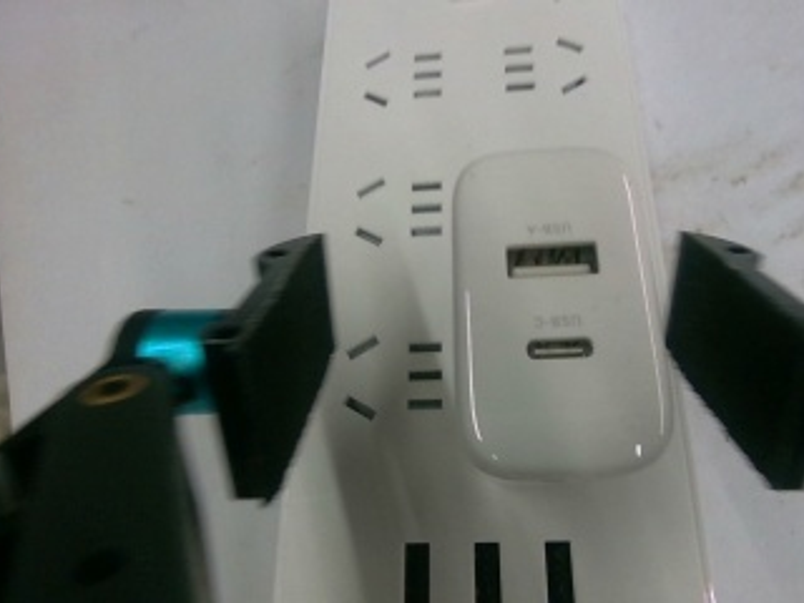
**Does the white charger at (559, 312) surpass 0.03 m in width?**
Yes.

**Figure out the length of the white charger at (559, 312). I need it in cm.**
7.8 cm.

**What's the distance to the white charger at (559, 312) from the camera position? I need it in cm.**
12.3 cm.

